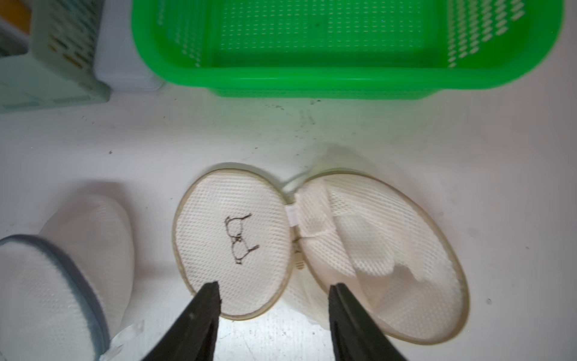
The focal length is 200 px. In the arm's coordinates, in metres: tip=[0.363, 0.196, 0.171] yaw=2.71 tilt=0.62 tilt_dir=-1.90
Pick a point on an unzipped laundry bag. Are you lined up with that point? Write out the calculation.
Unzipped laundry bag: pixel (358, 249)
Where the gripper would land if lowered vertically: (290, 245)
Offset right in the image: about 0.084 m
Offset up in the image: about -0.004 m
Image right, in the arm's axes = (cos(yaw), sin(yaw)) = (cos(2.71), sin(2.71)) = (-0.908, 0.418)
Image up, in the arm's axes = (-sin(yaw), cos(yaw)) = (-0.418, -0.908)
Move = offset right * image right + offset up * image up = 0.084 * (-0.908, 0.418) + (-0.004) * (-0.418, -0.908) = (-0.075, 0.039) m
New position = tip + move = (0.363, 0.196) + (-0.075, 0.039) = (0.288, 0.235) m
Distance to move = sqrt((-0.075)^2 + 0.039^2) = 0.085 m
Lined up (within 0.02 m)? 0.085 >= 0.02, so no
